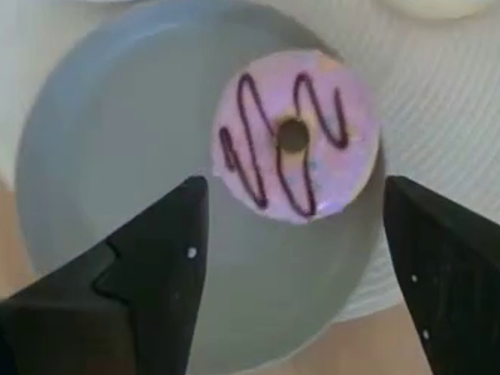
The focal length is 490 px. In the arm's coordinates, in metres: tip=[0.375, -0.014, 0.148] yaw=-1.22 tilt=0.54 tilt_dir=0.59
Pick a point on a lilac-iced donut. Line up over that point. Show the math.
Lilac-iced donut: at (294, 145)
Spot straight below the gripper: (308, 207)
Gap right in the picture ≈ -0.004 m
Gap up in the picture ≈ 0.023 m
Picture right, in the arm's axes = (cos(yaw), sin(yaw)) = (cos(-1.22), sin(-1.22)) = (0.344, -0.939)
Picture up, in the arm's axes = (-sin(yaw), cos(yaw)) = (0.939, 0.344)
Move = gap right × picture right + gap up × picture up = -0.004 × (0.344, -0.939) + 0.023 × (0.939, 0.344) = (0.020, 0.012) m
Target = tip + move = (0.375, -0.014) + (0.020, 0.012) = (0.395, -0.002) m
Length of the move = √(0.020² + 0.012²) = 0.023 m
Already lined up (within 0.02 m)? 0.023 ≥ 0.02, so no
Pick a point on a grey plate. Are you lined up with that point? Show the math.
Grey plate: at (115, 138)
Spot straight below the gripper: (308, 207)
Gap right in the picture ≈ -0.106 m
Gap up in the picture ≈ 0.037 m
Picture right, in the arm's axes = (cos(yaw), sin(yaw)) = (cos(-1.22), sin(-1.22)) = (0.344, -0.939)
Picture up, in the arm's axes = (-sin(yaw), cos(yaw)) = (0.939, 0.344)
Move = gap right × picture right + gap up × picture up = -0.106 × (0.344, -0.939) + 0.037 × (0.939, 0.344) = (-0.002, 0.112) m
Target = tip + move = (0.375, -0.014) + (-0.002, 0.112) = (0.373, 0.098) m
Length of the move = √((-0.002)² + 0.112²) = 0.112 m
Lined up (within 0.02 m)? 0.112 ≥ 0.02, so no
